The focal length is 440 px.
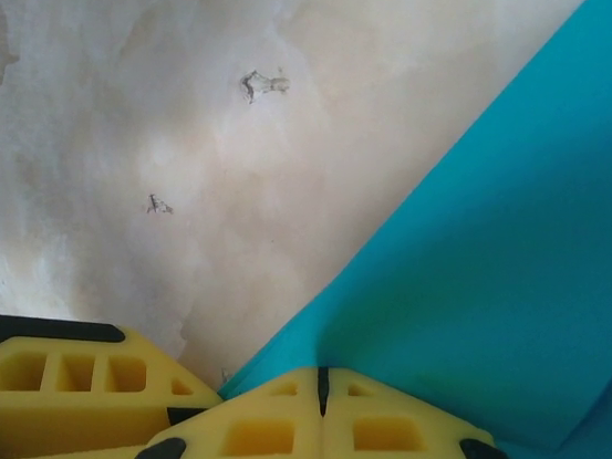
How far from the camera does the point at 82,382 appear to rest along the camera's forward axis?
11.7 cm

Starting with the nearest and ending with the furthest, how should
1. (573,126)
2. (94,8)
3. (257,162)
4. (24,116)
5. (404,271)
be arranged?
(573,126) < (404,271) < (257,162) < (94,8) < (24,116)

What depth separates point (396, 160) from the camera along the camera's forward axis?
75 mm

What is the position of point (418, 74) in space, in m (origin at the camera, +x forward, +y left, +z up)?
(0.070, -0.018, 0.025)

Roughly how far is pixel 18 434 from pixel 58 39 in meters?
0.124

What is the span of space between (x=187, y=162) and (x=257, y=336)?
4.9 centimetres

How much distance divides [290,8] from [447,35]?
0.034m

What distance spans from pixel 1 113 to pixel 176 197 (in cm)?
13.7

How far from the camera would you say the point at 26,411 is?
9.8 cm

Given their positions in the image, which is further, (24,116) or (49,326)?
(24,116)

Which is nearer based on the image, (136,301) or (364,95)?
(364,95)

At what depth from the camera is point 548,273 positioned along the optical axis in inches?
2.35

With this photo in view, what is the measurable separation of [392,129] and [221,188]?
49mm

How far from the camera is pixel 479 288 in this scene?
0.219 ft

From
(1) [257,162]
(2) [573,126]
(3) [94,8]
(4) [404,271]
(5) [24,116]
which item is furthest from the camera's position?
(5) [24,116]

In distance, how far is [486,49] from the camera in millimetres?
62

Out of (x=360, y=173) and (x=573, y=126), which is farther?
(x=360, y=173)

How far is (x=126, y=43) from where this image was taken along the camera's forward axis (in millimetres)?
124

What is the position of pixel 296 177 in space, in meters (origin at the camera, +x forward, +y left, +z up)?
(0.091, 0.002, 0.011)

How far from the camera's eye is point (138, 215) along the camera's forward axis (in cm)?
13.7

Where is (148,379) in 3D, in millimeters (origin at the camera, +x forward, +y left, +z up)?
(115, 41, -39)

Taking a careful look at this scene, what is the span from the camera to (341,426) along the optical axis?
0.220 feet
